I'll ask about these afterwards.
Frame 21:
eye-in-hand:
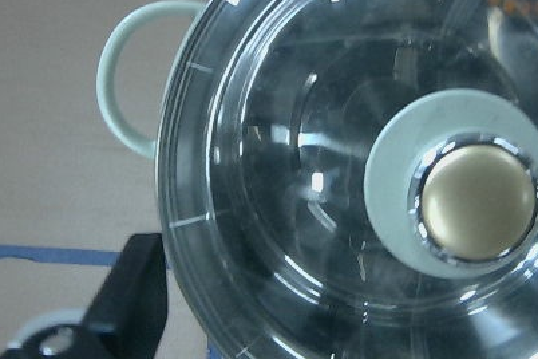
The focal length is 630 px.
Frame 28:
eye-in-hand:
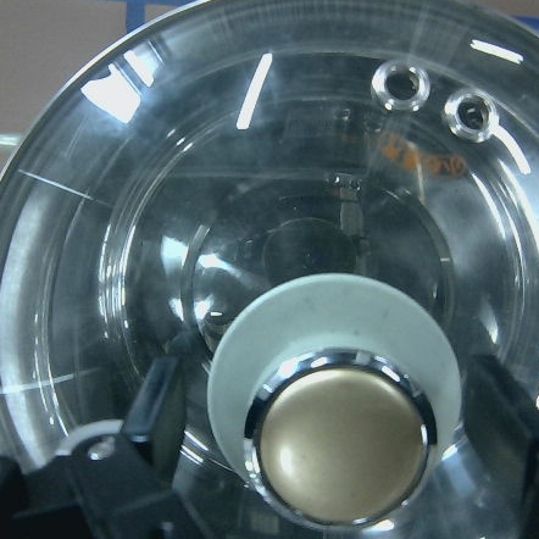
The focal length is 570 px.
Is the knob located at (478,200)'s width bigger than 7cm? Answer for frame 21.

no

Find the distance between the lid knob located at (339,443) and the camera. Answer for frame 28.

13.0cm

